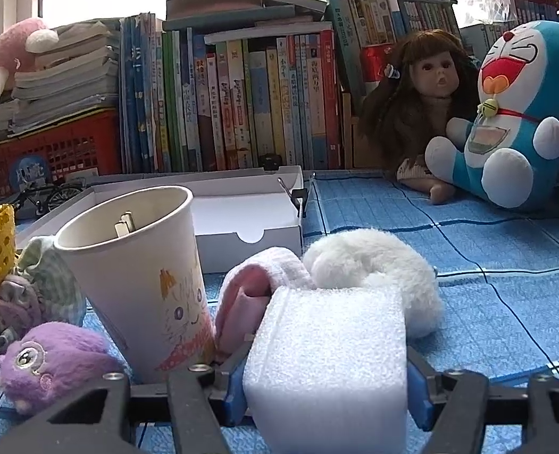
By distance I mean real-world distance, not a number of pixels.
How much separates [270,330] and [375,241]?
129 millimetres

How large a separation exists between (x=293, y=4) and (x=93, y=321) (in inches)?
21.19

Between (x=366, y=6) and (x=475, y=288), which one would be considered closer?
(x=475, y=288)

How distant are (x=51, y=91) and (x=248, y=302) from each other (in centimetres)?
57.9

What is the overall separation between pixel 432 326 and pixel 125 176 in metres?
0.538

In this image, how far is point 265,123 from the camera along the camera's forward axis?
0.646m

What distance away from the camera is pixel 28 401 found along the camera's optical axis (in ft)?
0.503

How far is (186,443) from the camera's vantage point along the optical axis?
0.205 ft

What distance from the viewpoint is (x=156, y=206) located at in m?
0.220

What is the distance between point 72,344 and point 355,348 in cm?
15.3

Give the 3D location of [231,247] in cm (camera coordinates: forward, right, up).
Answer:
(30.2, -3.7, -1.6)

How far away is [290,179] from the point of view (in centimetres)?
50.9

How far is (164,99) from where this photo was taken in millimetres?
606

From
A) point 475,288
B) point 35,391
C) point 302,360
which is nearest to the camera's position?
point 302,360

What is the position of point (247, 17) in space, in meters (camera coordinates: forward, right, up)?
(0.573, -0.060, 0.336)

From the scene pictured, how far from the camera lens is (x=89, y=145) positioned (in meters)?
0.596

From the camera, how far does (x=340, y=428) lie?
10.1 centimetres

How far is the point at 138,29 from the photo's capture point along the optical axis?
549mm

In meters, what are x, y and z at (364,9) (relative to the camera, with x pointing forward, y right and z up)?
(0.591, 0.131, 0.373)

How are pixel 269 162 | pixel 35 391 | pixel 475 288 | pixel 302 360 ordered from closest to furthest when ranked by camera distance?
pixel 302 360 → pixel 35 391 → pixel 475 288 → pixel 269 162

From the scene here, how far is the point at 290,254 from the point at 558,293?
0.648 feet

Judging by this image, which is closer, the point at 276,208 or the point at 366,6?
the point at 276,208

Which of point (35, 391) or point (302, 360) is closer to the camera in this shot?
point (302, 360)
